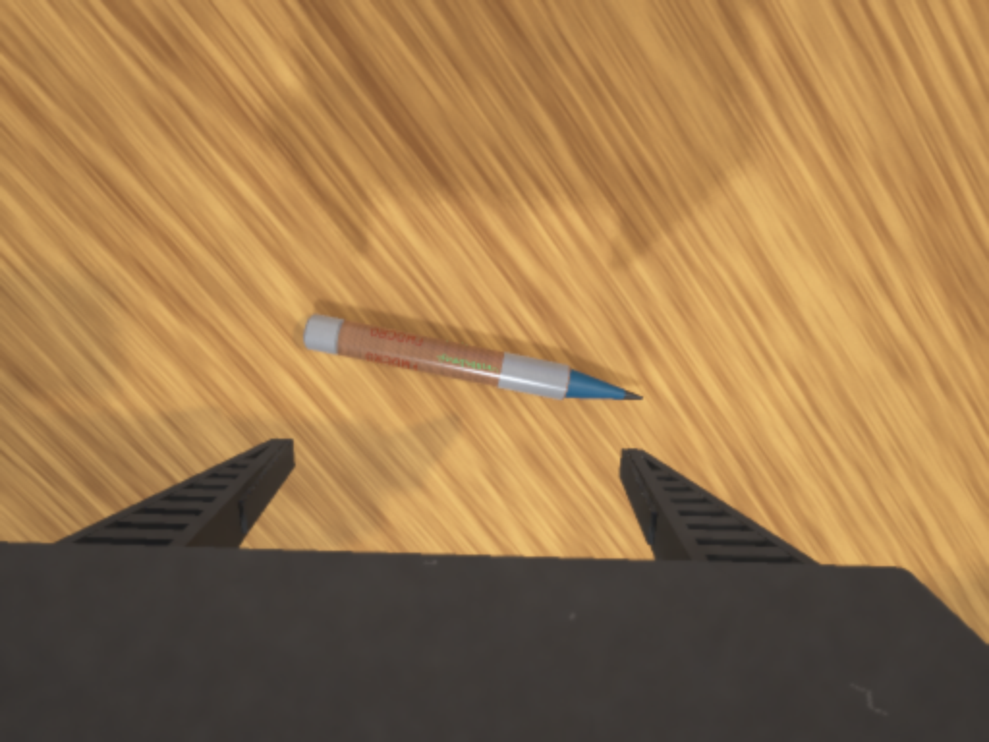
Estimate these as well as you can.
- what in-plane offset gets the end effector aligned with the marker in the wrist cam view
I need it in cm. Reply in plain English.
- 0.5 centimeters to the left and 0.5 centimeters up, then it's aligned.
- How would you describe where the spot at pixel (551, 493) is, relative to the fingers, on all three gripper axes (cm)? Answer in a sentence.
- I'd say 3.0 centimeters to the right, 5.0 centimeters down and 7.2 centimeters forward.
- Quick one: lateral offset from the jaws to the spot at pixel (767, 20) (cm)? Tell me briefly.
- Roughly 8.8 centimeters to the right.
- Forward distance along the gripper's pointing direction, fingertips to the spot at pixel (767, 20) (cm)? Tell me briefly.
- 7.2 centimeters along the approach axis.
- Estimate the distance from the fingertips to the spot at pixel (480, 445). I need it in cm. Tell me briefly.
- Around 7.9 centimeters to the spot at pixel (480, 445).
- Along the direction of approach, how far does the marker lie ahead of the tips (cm)? Tell me briefly.
- Around 6.2 centimeters to go.
